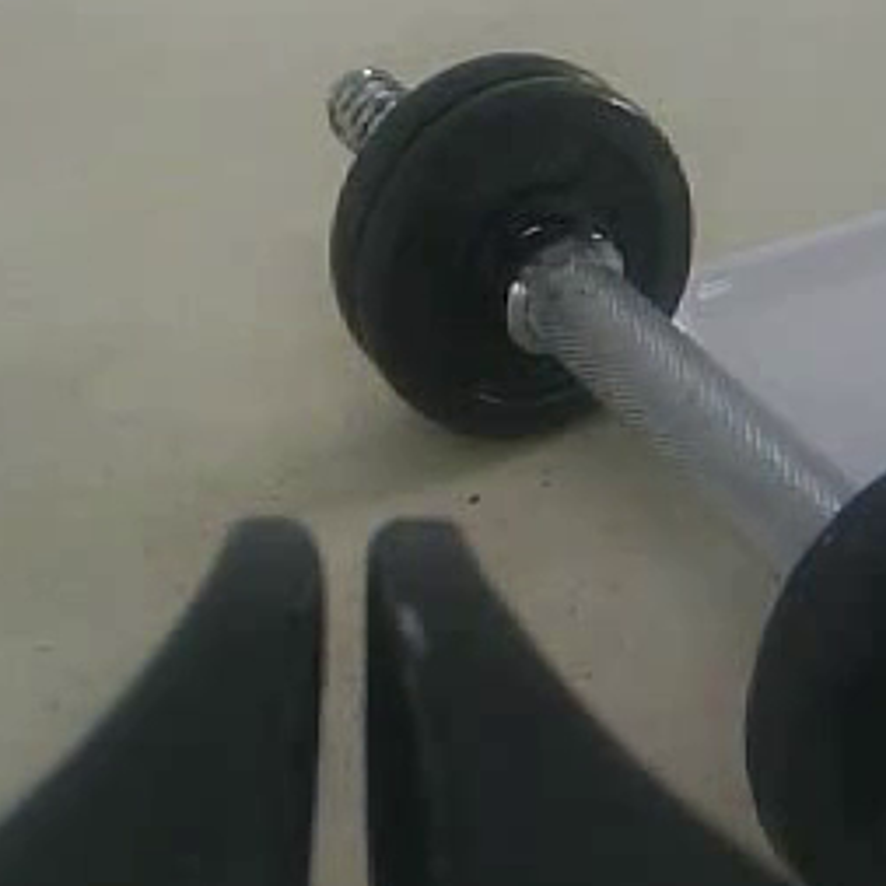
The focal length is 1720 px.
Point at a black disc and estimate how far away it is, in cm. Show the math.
Pixel: (513, 148)
Edges: (387, 379), (624, 102)
Size in pixels = √((624 − 387)² + (379 − 102)²) = 365 px
Actual size ≈ 8.8 cm
Depth = focal length × actual size / size in pixels = 1720 × 8.8 / 365 = 41.5 cm
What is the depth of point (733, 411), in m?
0.350
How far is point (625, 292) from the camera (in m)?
0.393
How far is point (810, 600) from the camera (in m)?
0.285
